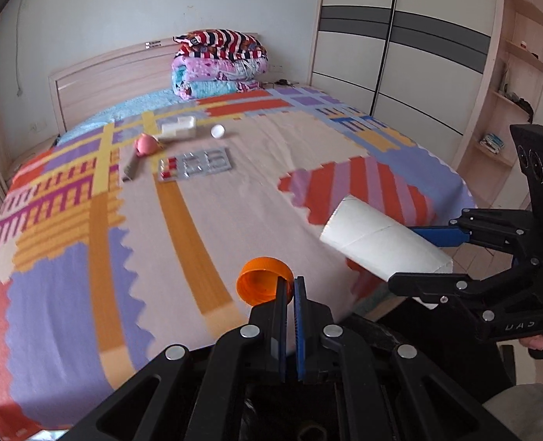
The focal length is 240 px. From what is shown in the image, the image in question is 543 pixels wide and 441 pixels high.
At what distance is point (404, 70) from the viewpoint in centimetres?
134.8

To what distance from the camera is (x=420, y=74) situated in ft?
4.093

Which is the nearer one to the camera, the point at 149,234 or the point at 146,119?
the point at 149,234

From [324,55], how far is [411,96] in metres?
1.023

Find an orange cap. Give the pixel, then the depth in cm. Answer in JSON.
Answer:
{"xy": [261, 284], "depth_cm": 12.8}

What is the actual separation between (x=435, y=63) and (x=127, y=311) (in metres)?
1.968

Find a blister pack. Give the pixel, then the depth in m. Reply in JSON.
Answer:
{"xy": [194, 164], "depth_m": 0.286}

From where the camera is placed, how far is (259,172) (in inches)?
11.07

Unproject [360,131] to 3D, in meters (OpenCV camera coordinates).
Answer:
(0.164, -0.168, 0.404)

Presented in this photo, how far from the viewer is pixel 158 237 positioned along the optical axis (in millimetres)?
200

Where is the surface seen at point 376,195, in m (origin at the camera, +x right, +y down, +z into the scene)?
(0.125, -0.030, 0.266)

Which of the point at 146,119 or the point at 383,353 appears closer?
the point at 383,353

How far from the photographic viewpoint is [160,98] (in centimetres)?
145.6

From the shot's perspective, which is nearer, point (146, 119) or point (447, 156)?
point (146, 119)

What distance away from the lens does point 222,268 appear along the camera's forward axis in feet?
0.603

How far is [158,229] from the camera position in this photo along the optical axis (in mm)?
208

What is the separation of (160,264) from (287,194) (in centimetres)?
14.6

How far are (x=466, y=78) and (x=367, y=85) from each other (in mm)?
886

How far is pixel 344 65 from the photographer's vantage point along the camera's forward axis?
1.781 m
